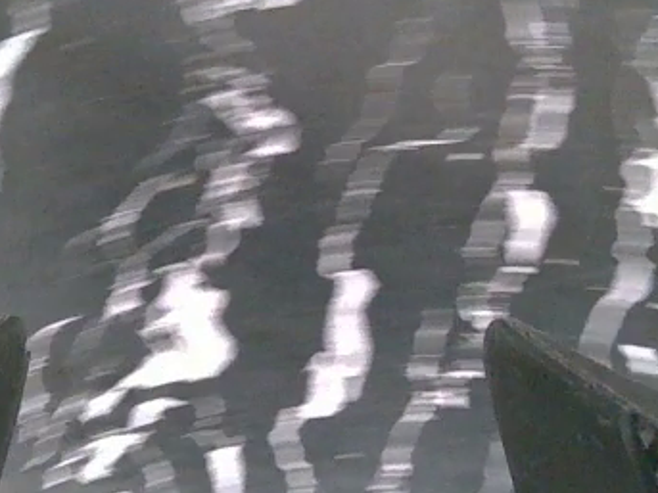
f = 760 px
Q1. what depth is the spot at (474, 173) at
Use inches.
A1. 11.1

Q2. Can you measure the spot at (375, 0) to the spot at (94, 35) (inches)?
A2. 4.1

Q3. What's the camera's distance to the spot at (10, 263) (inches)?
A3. 9.7

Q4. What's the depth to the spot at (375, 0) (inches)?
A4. 11.3

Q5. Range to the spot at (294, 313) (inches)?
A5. 10.3

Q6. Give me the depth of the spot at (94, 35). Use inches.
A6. 10.4

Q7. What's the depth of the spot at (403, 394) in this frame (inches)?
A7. 10.4

